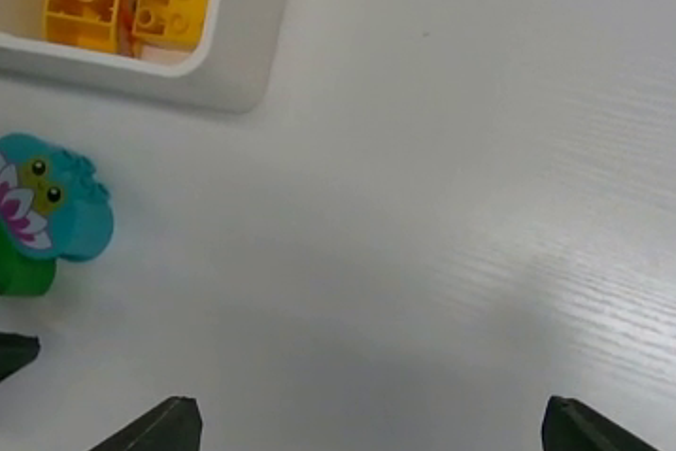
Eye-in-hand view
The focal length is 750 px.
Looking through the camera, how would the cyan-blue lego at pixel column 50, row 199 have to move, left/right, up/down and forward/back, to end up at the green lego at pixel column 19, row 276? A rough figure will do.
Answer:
left: 17 millimetres; down: 36 millimetres; forward: 6 millimetres
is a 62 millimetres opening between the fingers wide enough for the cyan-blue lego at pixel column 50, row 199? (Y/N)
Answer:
Y
